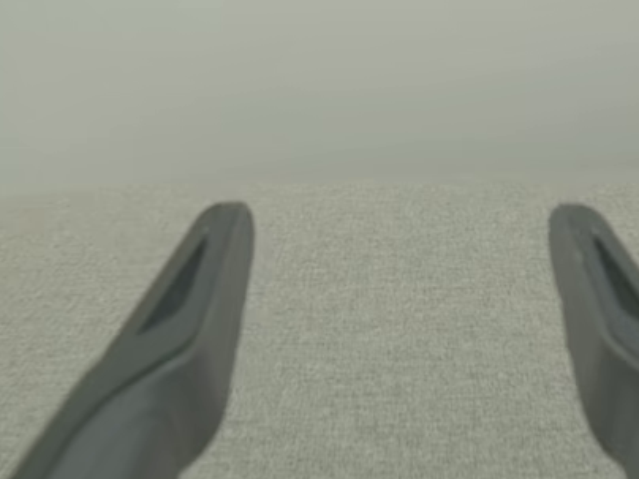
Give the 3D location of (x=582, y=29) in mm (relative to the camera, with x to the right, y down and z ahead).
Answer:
(239, -191, 665)

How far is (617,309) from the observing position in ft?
0.269

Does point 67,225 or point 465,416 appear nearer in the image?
point 465,416

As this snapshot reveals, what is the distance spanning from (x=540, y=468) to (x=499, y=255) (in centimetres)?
13.2

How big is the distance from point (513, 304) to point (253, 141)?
1.631 feet

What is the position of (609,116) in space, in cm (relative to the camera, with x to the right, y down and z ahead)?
(27.8, -11.8, 70.5)

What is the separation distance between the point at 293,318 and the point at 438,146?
0.453 metres

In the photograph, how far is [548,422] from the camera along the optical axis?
0.861 feet

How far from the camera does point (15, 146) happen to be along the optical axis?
2.724ft

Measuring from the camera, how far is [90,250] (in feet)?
1.382

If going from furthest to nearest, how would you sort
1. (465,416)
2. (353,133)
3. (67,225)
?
(353,133), (67,225), (465,416)

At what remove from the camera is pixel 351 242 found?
15.35 inches

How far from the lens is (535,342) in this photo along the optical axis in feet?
0.982

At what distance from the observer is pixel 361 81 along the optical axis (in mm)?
728

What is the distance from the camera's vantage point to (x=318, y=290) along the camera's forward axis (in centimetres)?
35.3

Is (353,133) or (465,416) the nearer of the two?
(465,416)

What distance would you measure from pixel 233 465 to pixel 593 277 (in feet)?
0.673

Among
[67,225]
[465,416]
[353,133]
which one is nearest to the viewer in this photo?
[465,416]

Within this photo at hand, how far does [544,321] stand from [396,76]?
453 mm

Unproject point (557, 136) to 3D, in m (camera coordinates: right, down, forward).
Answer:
(0.232, -0.100, 0.725)

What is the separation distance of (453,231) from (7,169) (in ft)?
1.998

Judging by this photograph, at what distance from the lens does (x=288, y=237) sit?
402mm
